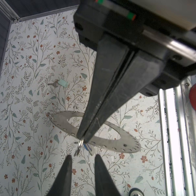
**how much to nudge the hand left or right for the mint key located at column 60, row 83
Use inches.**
left by 3.4 inches

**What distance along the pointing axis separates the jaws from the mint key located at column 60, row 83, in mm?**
376 millimeters

